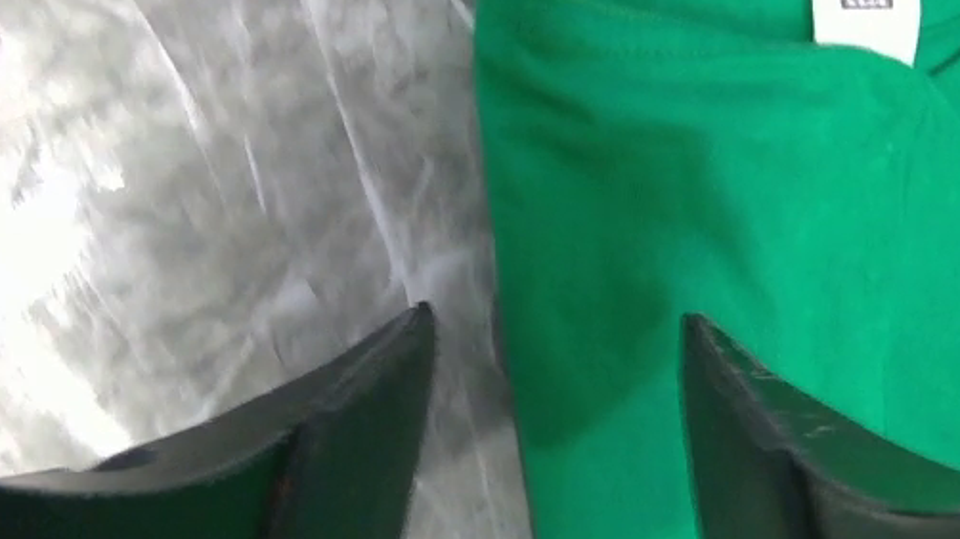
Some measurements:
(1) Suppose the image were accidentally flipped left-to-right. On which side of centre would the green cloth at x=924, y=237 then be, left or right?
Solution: Left.
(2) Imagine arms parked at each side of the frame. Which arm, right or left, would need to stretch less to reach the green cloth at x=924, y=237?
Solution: Right.
